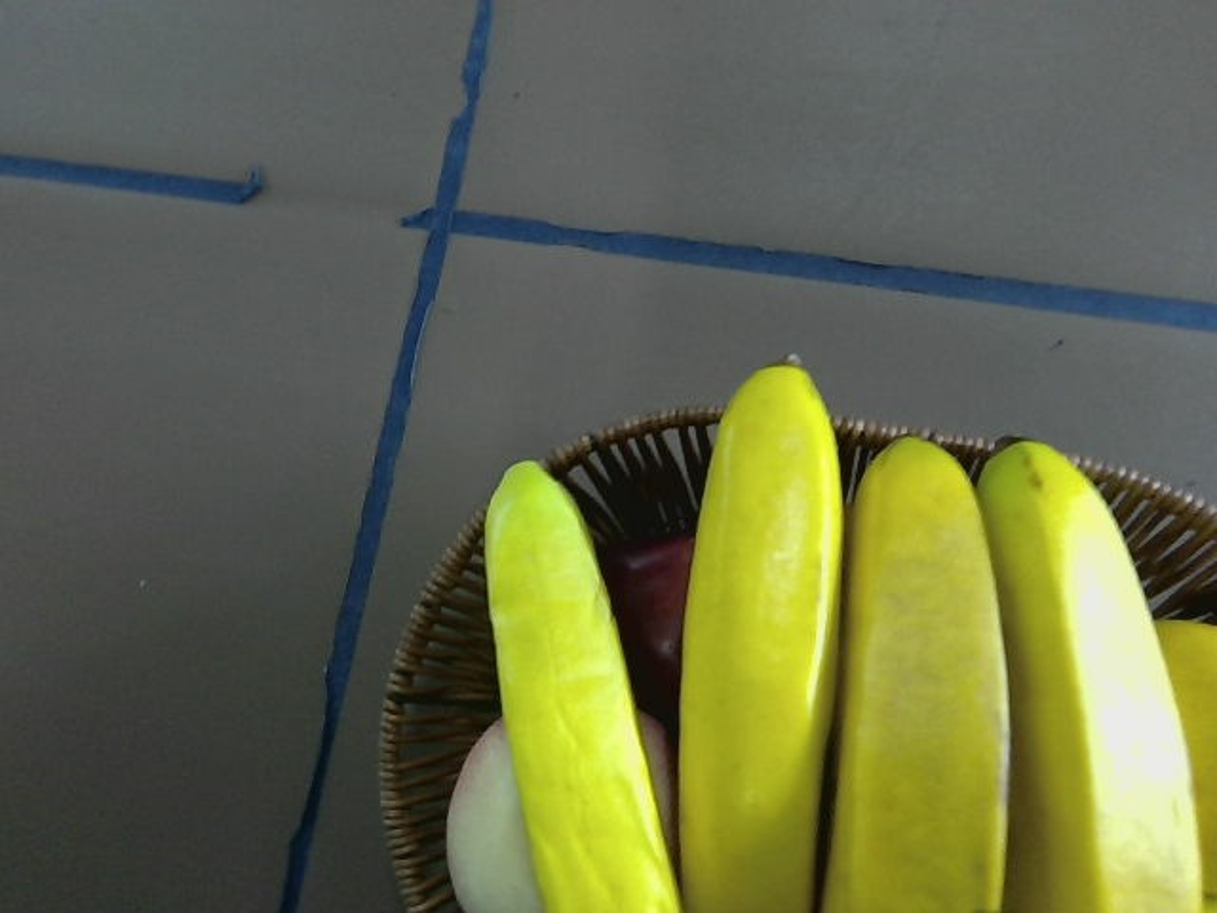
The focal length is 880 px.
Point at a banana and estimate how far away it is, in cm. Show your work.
Location: (923, 721)
Edge pixels: (844, 673), (1005, 684)
Size in the image = √((1005 − 844)² + (684 − 673)²) = 161 px
True size ≈ 3.8 cm
Depth = focal length × true size / size in the image = 880 × 3.8 / 161 = 20.8 cm
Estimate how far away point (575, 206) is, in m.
0.357
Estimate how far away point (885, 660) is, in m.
0.219
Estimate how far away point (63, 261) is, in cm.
39.7
